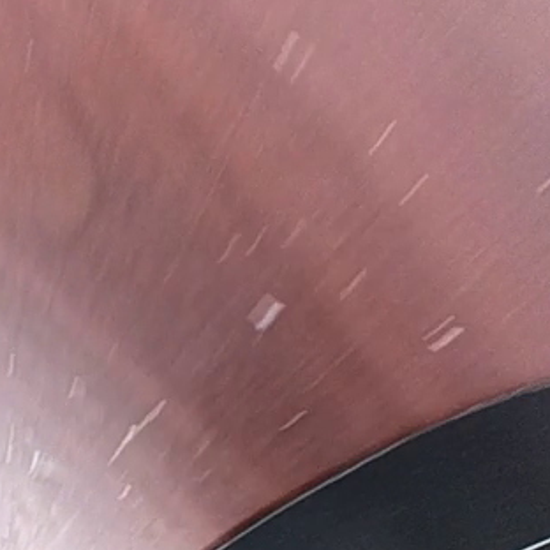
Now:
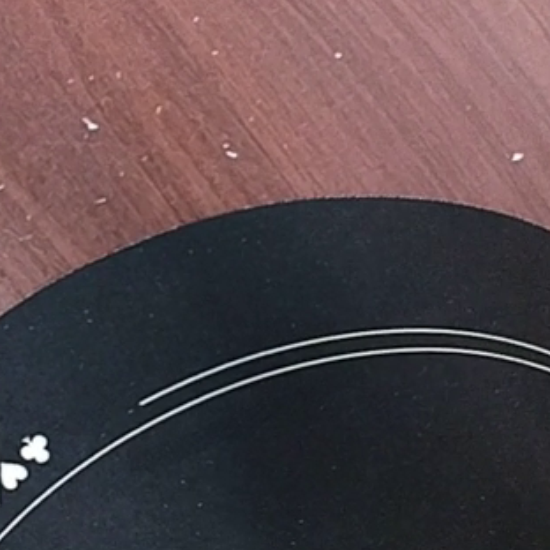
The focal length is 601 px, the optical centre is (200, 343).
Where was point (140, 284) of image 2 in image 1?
[349, 522]
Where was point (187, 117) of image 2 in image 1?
[390, 292]
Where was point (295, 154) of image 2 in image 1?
[515, 328]
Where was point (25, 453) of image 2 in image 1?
out of view
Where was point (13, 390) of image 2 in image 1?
out of view
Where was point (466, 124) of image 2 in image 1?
out of view
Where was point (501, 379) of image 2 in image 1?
out of view
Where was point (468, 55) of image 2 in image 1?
out of view
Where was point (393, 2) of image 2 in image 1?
out of view
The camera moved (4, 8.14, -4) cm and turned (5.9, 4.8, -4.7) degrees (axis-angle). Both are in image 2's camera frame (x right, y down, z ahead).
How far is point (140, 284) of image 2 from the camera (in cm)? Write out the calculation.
Same point in image 1: (349, 522)
Lens distortion: too large to triangulate
Depth ≈ 18.3 cm
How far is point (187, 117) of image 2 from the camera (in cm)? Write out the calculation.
Same point in image 1: (390, 292)
Lens distortion: too large to triangulate
Depth ≈ 19.1 cm
